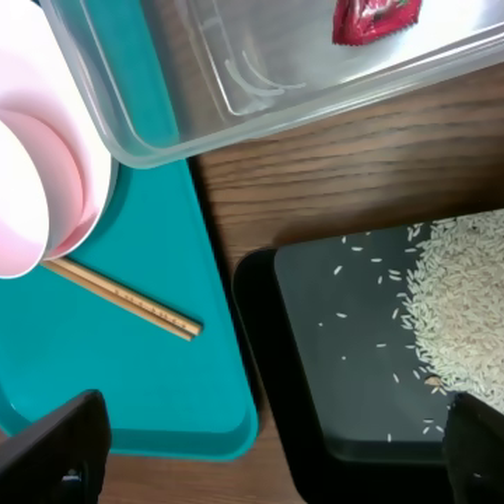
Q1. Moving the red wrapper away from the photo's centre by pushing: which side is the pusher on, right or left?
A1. left

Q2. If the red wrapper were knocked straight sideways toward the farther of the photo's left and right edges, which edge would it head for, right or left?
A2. left

